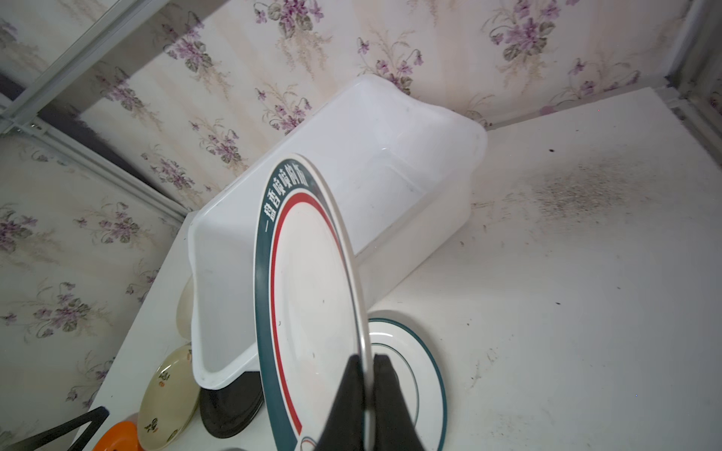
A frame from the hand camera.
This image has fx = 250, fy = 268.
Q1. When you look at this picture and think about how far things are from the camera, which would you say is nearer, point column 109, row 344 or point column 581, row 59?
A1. Out of point column 109, row 344 and point column 581, row 59, closest to the camera is point column 581, row 59.

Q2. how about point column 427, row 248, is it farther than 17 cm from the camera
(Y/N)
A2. Y.

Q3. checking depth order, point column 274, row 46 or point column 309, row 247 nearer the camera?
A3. Comparing point column 274, row 46 and point column 309, row 247, the smaller distance from the camera belongs to point column 309, row 247.

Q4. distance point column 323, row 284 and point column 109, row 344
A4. Measured point to point, point column 323, row 284 and point column 109, row 344 are 84.9 cm apart.

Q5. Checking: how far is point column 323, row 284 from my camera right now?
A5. Point column 323, row 284 has a depth from the camera of 13.9 cm.

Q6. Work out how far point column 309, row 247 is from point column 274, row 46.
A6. The real-world distance between point column 309, row 247 and point column 274, row 46 is approximately 45.0 cm.

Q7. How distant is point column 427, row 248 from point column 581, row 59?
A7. The 3D distance between point column 581, row 59 and point column 427, row 248 comes to 38.4 cm.

